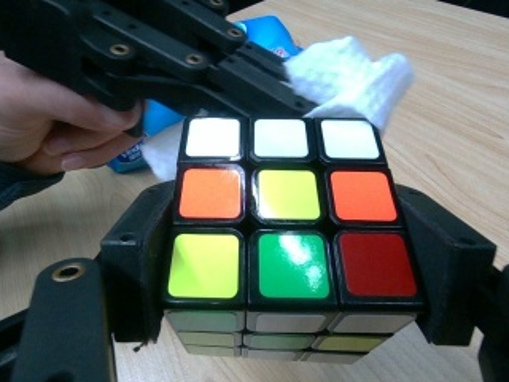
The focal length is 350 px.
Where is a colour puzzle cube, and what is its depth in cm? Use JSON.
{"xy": [293, 287], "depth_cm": 7.2}
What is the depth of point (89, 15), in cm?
10.8
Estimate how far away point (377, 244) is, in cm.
7.9
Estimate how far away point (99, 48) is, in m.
0.10
